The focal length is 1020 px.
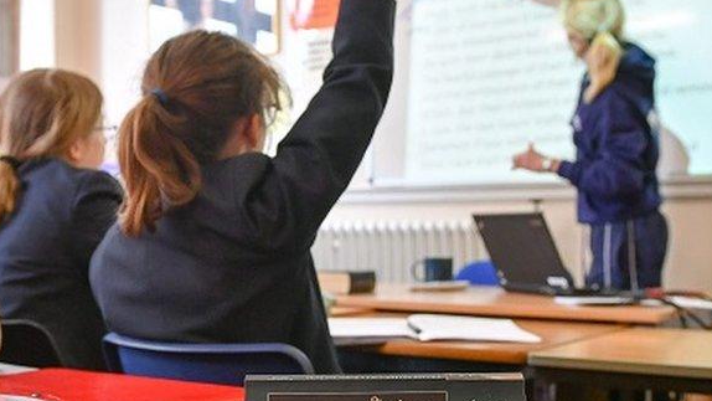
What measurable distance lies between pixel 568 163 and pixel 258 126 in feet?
6.36

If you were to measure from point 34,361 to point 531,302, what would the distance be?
118 cm

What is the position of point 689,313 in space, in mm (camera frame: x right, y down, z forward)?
(724, 245, 2261)

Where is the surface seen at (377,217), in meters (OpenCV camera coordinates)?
(0.09, 0.08, 4.45)

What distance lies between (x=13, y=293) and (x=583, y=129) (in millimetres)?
2159

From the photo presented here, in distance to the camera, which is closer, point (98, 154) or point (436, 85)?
point (98, 154)

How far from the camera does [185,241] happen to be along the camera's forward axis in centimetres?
146

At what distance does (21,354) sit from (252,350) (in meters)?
0.52

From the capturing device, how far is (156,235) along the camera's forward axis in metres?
1.49

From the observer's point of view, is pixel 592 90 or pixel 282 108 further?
pixel 592 90

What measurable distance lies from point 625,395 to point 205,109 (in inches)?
36.3

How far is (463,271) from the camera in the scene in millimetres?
3392

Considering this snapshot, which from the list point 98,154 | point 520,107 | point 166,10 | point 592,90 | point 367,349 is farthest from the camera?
point 166,10

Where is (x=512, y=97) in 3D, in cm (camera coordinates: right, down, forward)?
(63, -42, 412)

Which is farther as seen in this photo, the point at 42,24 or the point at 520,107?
the point at 42,24

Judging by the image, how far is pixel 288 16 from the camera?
15.7ft

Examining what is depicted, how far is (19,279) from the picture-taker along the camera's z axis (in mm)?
1878

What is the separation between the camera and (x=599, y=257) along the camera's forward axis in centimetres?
351

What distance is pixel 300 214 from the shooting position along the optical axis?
1.40 m

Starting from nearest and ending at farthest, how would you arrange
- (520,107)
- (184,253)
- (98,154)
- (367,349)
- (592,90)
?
1. (184,253)
2. (367,349)
3. (98,154)
4. (592,90)
5. (520,107)

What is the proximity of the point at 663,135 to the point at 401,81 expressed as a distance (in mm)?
1155

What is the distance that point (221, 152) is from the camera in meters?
1.53

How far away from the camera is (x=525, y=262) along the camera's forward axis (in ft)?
8.90
